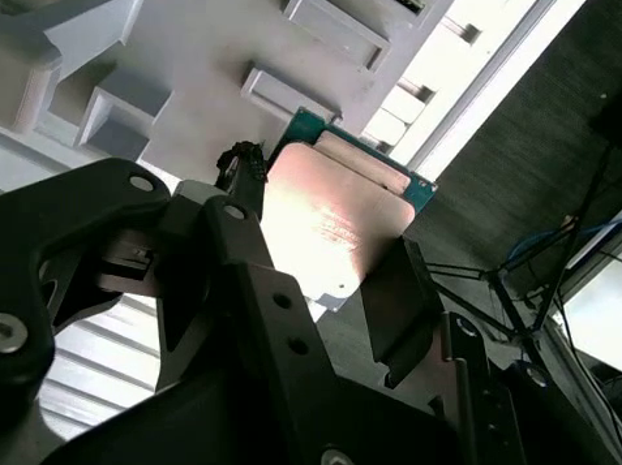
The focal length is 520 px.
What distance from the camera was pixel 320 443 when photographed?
6.6 centimetres

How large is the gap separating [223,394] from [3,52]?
132mm

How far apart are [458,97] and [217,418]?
0.278 meters

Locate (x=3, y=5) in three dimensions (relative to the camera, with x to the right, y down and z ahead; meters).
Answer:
(-0.159, -0.118, 0.262)

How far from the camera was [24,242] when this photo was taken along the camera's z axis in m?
0.077

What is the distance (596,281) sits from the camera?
1.279 metres

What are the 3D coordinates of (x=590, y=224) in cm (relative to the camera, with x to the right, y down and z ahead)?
(65.6, -1.8, 124.0)

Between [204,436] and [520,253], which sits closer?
[204,436]

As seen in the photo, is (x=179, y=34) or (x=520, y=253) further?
(x=520, y=253)

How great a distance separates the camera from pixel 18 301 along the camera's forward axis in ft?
0.223

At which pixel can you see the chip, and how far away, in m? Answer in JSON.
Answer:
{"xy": [335, 220], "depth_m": 0.149}

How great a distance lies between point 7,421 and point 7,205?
0.121 ft

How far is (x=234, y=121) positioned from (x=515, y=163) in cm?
108.6

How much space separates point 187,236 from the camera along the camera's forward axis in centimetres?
10.6

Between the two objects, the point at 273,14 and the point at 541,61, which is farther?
the point at 541,61

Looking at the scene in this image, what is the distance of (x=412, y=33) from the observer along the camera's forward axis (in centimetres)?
28.2

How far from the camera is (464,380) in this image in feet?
0.321

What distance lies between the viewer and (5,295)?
0.068m
